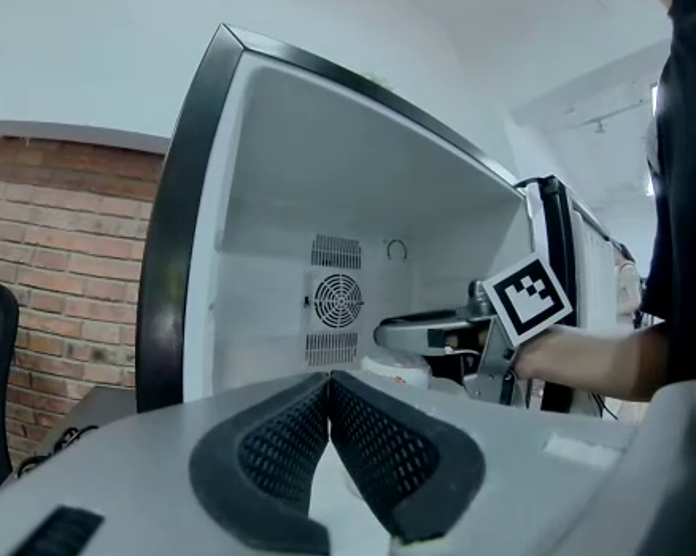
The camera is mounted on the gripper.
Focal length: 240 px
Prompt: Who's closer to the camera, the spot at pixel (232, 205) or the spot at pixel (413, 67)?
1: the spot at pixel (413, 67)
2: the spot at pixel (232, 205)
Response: 2

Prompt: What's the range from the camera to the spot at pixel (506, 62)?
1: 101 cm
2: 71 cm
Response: 1

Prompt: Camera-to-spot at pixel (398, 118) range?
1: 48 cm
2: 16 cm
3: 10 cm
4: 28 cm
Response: 2

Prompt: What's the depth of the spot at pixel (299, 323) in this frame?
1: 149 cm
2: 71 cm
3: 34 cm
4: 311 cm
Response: 3

